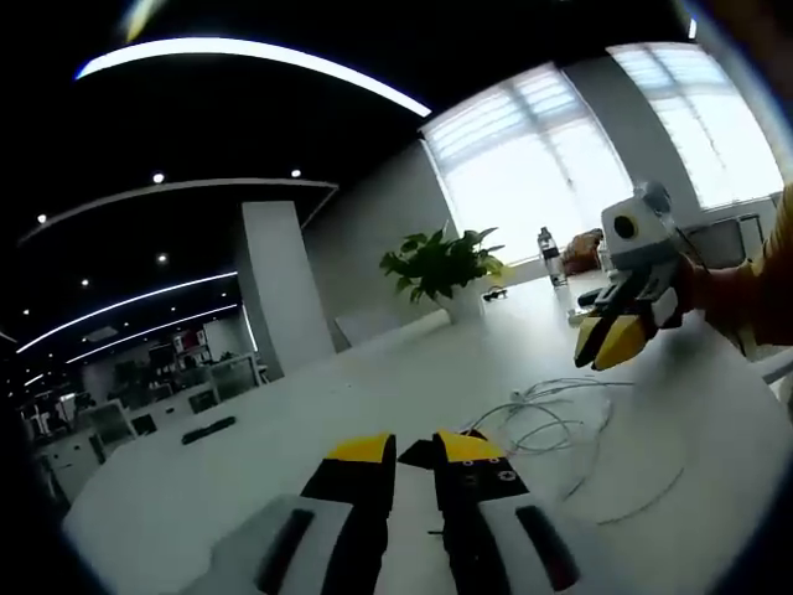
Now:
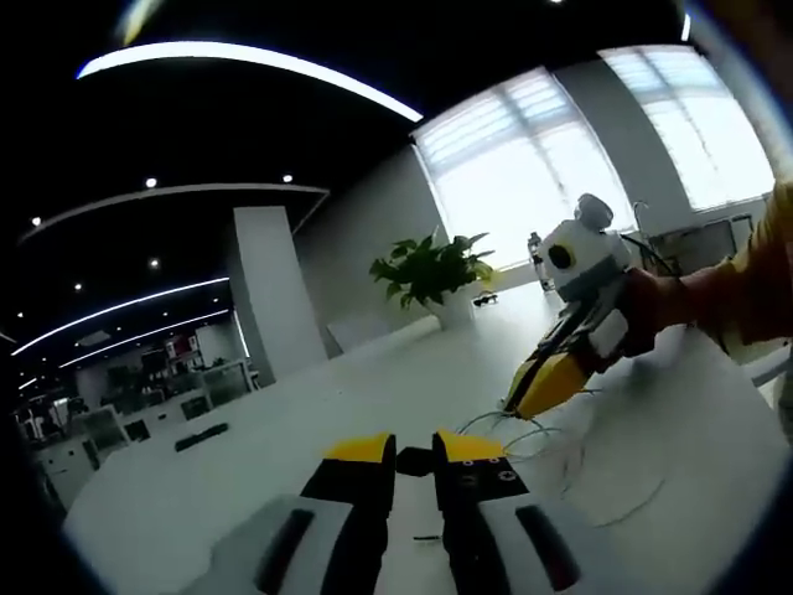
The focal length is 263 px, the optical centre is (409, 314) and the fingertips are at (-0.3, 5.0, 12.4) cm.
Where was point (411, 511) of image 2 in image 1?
[414, 509]
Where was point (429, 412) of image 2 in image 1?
[436, 408]
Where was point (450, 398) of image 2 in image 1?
[460, 392]
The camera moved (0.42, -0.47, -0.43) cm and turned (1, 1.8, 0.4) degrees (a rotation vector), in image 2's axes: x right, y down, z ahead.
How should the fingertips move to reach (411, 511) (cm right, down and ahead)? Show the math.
Same point in image 1: (414, 509)
Lens distortion: too large to triangulate
Depth ~ 14.0 cm
Right of the camera ~ 0.1 cm
Down from the camera ~ 13.2 cm
Offset = (right, down, depth) - fingertips = (0.1, 13.2, 14.0) - (-0.3, 5.0, 12.4) = (0.4, 8.2, 1.6) cm
Between the fingers? no
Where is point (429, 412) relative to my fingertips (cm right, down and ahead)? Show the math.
Same point in image 1: (436, 408)
Lens distortion: small
With the camera's turn undone = (436, 408) rotated by (-1, -1.8, -0.4) degrees = (428, 413)
Shift in x = 428 - 429 = -1 px, too small to triangulate
Depth ~ 30.2 cm
Right of the camera ~ 2.4 cm
Down from the camera ~ 11.8 cm
Offset = (right, down, depth) - fingertips = (2.4, 11.8, 30.2) - (-0.3, 5.0, 12.4) = (2.7, 6.8, 17.8) cm
Between the fingers? no
